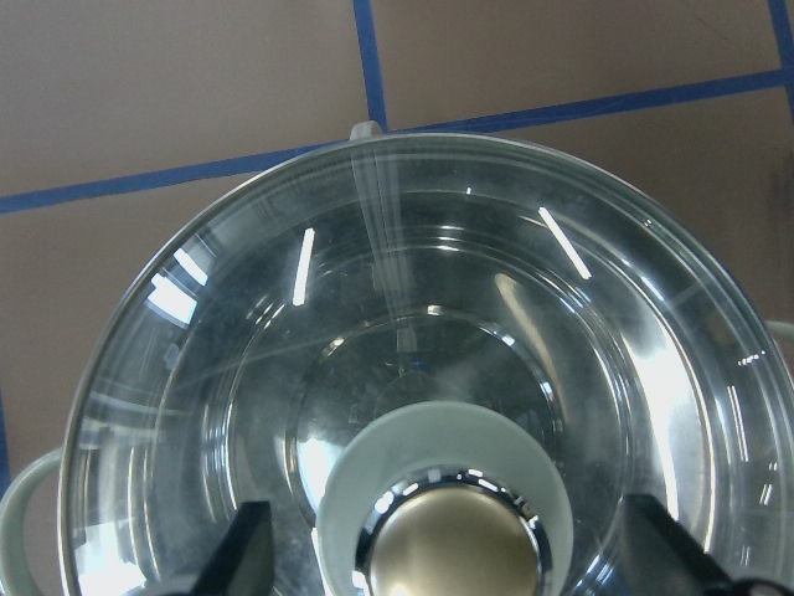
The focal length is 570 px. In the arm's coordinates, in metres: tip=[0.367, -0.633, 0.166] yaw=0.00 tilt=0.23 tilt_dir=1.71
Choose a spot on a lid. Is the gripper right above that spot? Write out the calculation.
Lid: at (194, 384)
Where the gripper would land: (443, 509)
Offset right in the picture ≈ -0.089 m
Offset up in the picture ≈ 0.035 m
Picture right, in the arm's axes = (cos(yaw), sin(yaw)) = (cos(0.00), sin(0.00)) = (1.000, 0.000)
Picture up, in the arm's axes = (-sin(yaw), cos(yaw)) = (0.000, 1.000)
Move = offset right * picture right + offset up * picture up = -0.089 * (1.000, 0.000) + 0.035 * (0.000, 1.000) = (-0.089, 0.035) m
New position = tip + move = (0.367, -0.633) + (-0.089, 0.035) = (0.278, -0.598) m
Length of the move = sqrt((-0.089)^2 + 0.035^2) = 0.096 m
Lined up (within 0.02 m)? 0.096 >= 0.02, so no
